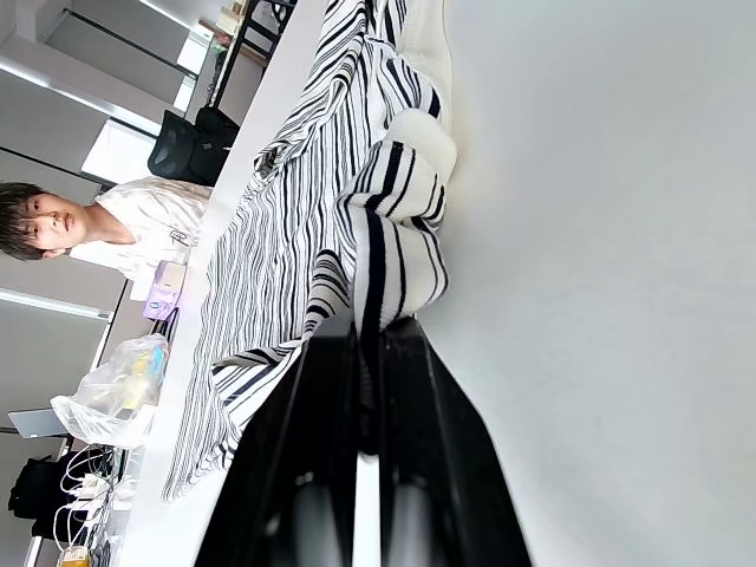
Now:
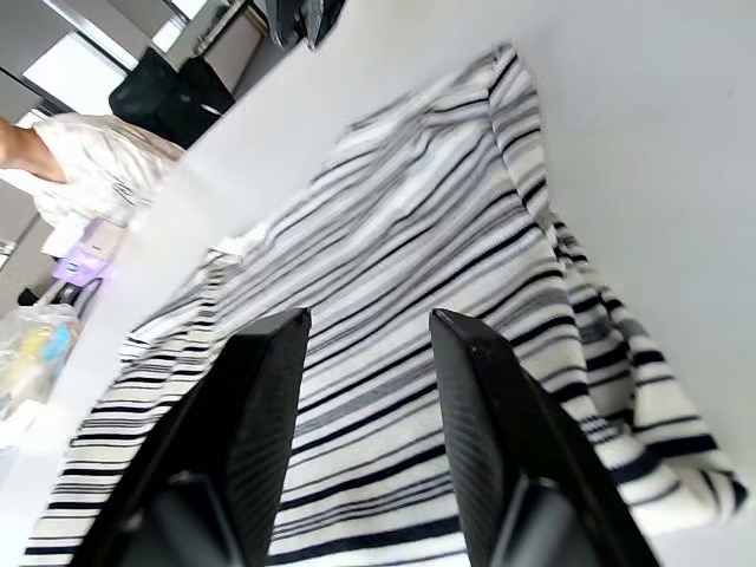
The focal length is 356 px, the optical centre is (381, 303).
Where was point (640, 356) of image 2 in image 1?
moved
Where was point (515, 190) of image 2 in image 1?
moved
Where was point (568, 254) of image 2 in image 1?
moved
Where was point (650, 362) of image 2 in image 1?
moved
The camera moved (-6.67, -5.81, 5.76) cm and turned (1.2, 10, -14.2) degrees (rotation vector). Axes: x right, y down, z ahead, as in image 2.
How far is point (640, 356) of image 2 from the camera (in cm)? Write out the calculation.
In image 1: it moved, so can't triangulate
Depth by eye ≈ 10.3 cm
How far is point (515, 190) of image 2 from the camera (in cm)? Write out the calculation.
In image 1: it moved, so can't triangulate
Depth by eye ≈ 16.0 cm
